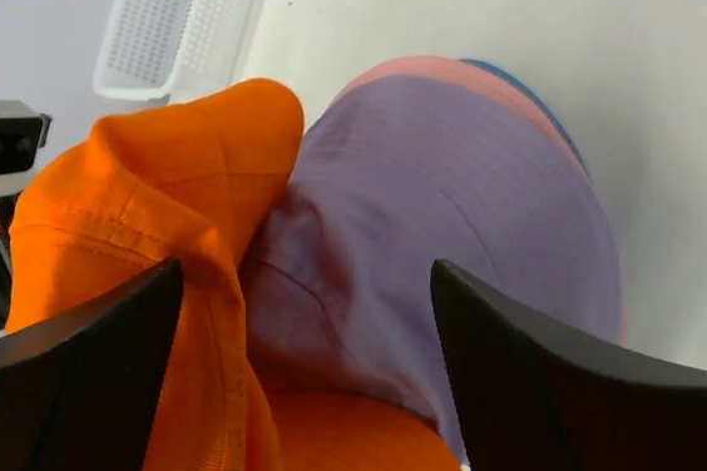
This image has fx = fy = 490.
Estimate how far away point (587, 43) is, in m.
0.380
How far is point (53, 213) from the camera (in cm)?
14.0
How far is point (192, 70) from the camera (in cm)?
63.7
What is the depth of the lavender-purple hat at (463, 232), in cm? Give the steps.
Actual size ~ 13.8 cm
Edge pixels: (380, 397), (521, 119)
Size in pixels = sqrt((521 - 380)**2 + (397 - 119)**2) = 312 px
Distance = focal length * actual size / size in pixels = 490 * 13.8 / 312 = 21.7 cm
